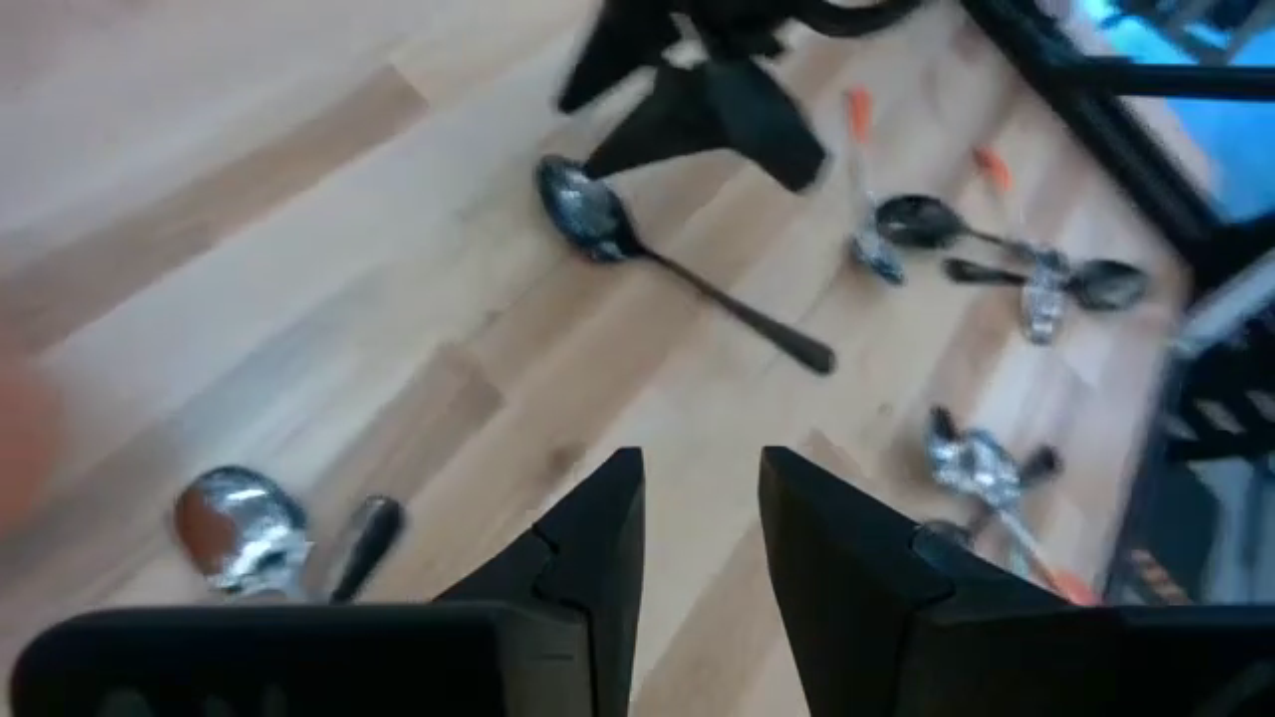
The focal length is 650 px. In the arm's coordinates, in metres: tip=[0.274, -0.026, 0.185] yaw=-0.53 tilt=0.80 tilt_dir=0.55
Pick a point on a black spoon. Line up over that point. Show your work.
Black spoon: at (582, 202)
Spot straight below the gripper: (470, 544)
Error right in the image ≈ 0.042 m
Error up in the image ≈ 0.178 m
Image right, in the arm's axes = (cos(yaw), sin(yaw)) = (cos(-0.53), sin(-0.53)) = (0.863, -0.506)
Image up, in the arm's axes = (-sin(yaw), cos(yaw)) = (0.506, 0.863)
Move = error right × image right + error up × image up = 0.042 × (0.863, -0.506) + 0.178 × (0.506, 0.863) = (0.126, 0.132) m
New position = tip + move = (0.274, -0.026) + (0.126, 0.132) = (0.400, 0.106) m
Length of the move = √(0.126² + 0.132²) = 0.182 m
Lined up before the move (within 0.02 m)? 0.182 ≥ 0.02, so no
